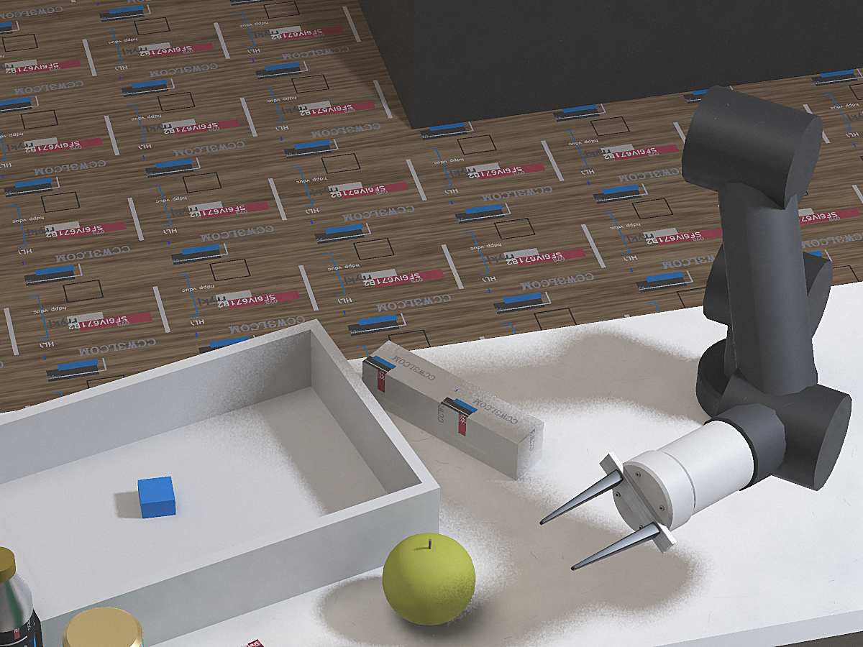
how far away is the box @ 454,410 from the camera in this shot The camera is 8.7 ft from the box @ 454,410.
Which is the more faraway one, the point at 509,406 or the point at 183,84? The point at 183,84 is deeper.
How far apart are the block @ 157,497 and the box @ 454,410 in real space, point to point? Straight line: 1.0 ft.
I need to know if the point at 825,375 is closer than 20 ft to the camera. yes
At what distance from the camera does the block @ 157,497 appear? It's about 8.5 ft away.
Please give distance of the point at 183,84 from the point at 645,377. Estimated: 6.9 ft.
